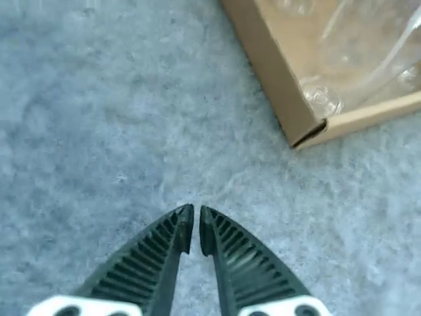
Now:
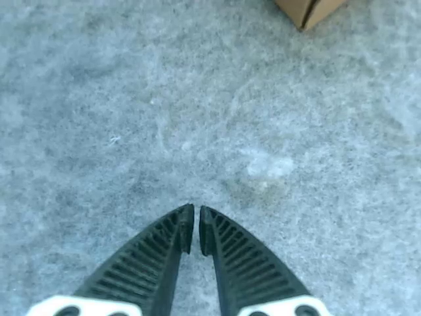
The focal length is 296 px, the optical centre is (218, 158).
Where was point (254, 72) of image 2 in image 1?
[250, 166]
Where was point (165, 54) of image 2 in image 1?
[187, 127]
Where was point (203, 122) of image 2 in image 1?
[199, 189]
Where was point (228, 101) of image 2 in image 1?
[224, 181]
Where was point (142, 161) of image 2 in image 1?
[138, 205]
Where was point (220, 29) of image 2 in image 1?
[234, 125]
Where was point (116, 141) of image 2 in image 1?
[121, 180]
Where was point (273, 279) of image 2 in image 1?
on the gripper
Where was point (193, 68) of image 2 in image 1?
[205, 146]
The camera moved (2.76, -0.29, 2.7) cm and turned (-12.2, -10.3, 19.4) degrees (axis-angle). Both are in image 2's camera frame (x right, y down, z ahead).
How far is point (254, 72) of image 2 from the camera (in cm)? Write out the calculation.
Match in image 1: (250, 166)
Lens distortion: small
With the camera's turn undone = (250, 166) rotated by (12.2, 10.3, -19.4) degrees = (296, 81)
Parallax in x = 296 − 254 = 42 px
Pixels from centre = 296 − 218 = 78 px
Depth = (focal length × move right − pixels from centre × move ahead) ÷ parallax = (296 × 2.76 − 78 × 2.7) ÷ 42 = (816.96 − 210.6) ÷ 42 = 606.36 ÷ 42 = 14.4 cm
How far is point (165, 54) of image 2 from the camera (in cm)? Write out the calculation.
Match in image 1: (187, 127)
Lens distortion: small
With the camera's turn undone = (187, 127) rotated by (12.2, 10.3, -19.4) degrees = (220, 66)
Parallax in x = 220 − 165 = 55 px
Pixels from centre = 220 − 218 = 2 px
Depth = (focal length × move right − pixels from centre × move ahead) ÷ parallax = (296 × 2.76 − 2 × 2.7) ÷ 55 = (816.96 − 5.4) ÷ 55 = 811.56 ÷ 55 = 14.8 cm
